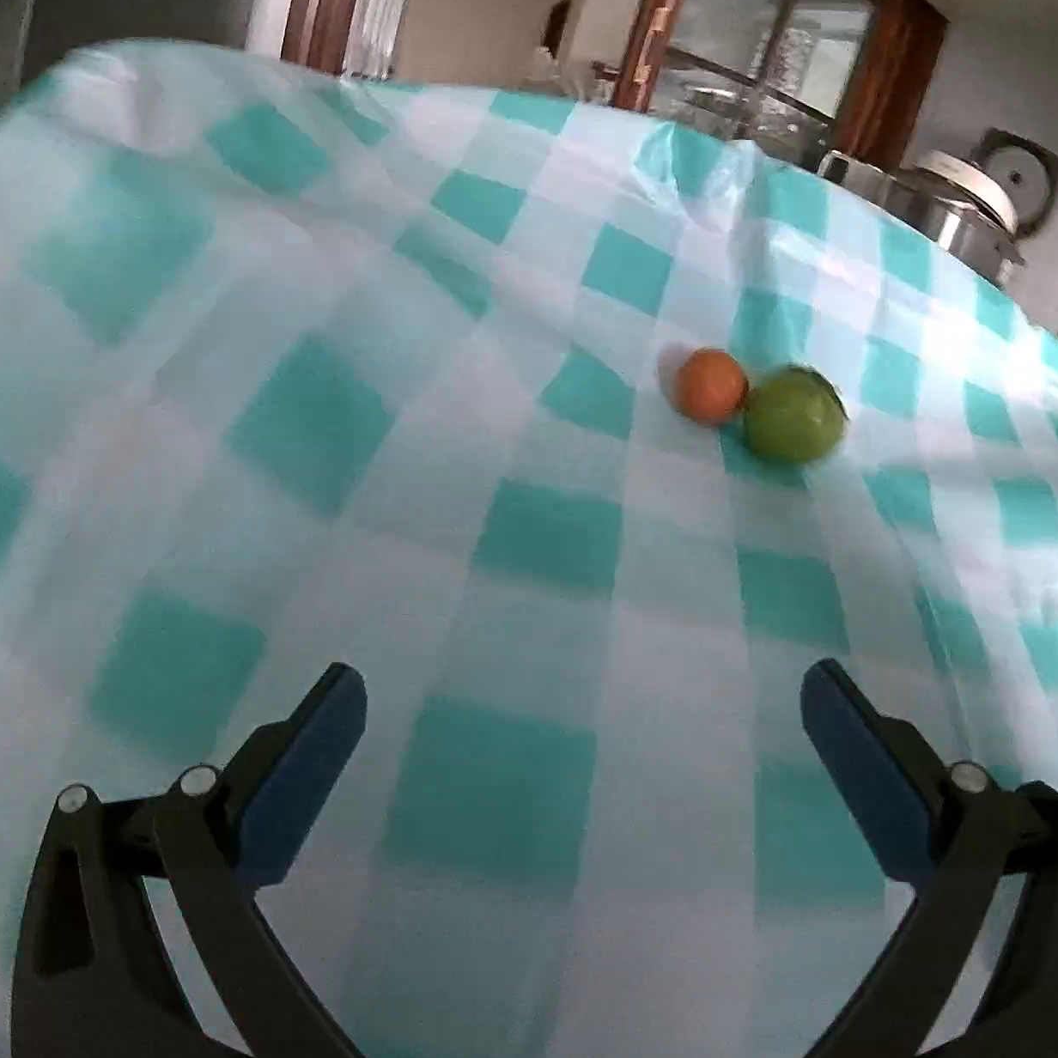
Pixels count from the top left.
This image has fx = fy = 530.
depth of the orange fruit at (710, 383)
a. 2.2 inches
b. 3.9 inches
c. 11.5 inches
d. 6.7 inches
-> c.
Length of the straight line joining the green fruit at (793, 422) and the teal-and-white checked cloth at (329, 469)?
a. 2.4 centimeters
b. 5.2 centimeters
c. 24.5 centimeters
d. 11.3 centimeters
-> c.
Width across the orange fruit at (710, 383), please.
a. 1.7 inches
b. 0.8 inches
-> a.
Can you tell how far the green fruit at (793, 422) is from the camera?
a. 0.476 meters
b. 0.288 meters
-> b.
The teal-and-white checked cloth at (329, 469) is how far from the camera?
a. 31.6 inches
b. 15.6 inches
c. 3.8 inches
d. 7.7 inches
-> d.
